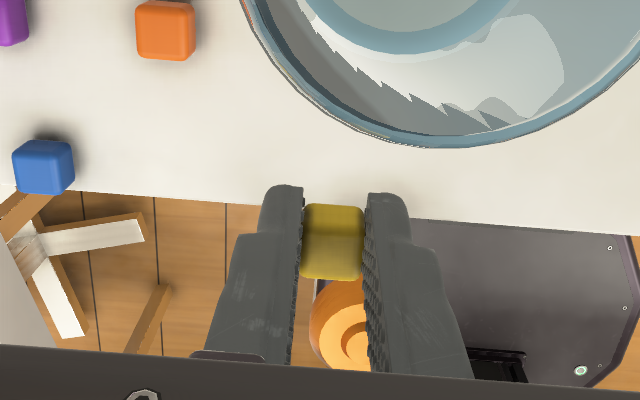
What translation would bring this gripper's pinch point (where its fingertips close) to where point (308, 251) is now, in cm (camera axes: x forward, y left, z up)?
(-1.0, 0.7, -0.8)

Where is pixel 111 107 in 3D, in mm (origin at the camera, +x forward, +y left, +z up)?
(217, 80, 36)

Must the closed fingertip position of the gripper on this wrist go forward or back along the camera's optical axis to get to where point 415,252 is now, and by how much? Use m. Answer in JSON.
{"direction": "back", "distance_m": 0.034}

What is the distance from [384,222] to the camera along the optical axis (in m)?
0.14

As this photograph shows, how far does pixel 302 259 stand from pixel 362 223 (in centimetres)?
1.9

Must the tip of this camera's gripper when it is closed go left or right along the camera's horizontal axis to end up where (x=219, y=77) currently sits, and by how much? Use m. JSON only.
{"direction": "left", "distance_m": 0.041}

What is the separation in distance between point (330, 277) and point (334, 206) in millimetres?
20

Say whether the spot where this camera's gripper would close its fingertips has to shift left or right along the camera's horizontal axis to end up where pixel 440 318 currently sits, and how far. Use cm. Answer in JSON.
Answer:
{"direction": "right", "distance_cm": 1.9}

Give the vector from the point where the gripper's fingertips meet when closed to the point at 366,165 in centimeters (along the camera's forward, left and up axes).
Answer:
(6.2, -1.5, 1.9)

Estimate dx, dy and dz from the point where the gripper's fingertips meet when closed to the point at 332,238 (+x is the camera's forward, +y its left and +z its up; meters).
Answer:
(-0.012, 0.000, -0.005)

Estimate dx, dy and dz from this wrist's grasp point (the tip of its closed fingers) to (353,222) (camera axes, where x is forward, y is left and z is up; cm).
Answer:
(-1.0, -0.5, -0.1)

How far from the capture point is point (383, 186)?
0.753 feet

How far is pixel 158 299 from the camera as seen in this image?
1.14m

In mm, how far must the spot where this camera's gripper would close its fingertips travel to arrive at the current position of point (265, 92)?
72

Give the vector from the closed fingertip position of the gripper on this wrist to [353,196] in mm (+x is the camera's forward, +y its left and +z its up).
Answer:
(68, -10, 7)

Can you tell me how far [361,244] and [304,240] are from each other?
0.051 feet

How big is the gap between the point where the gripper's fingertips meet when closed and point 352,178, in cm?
6.7

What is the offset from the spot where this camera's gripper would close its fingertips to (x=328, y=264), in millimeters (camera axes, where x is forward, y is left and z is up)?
(-8, 1, -12)

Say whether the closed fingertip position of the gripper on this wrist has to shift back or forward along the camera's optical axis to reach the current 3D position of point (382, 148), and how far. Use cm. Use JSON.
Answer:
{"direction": "forward", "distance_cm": 5.8}

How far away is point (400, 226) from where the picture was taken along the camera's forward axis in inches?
5.56
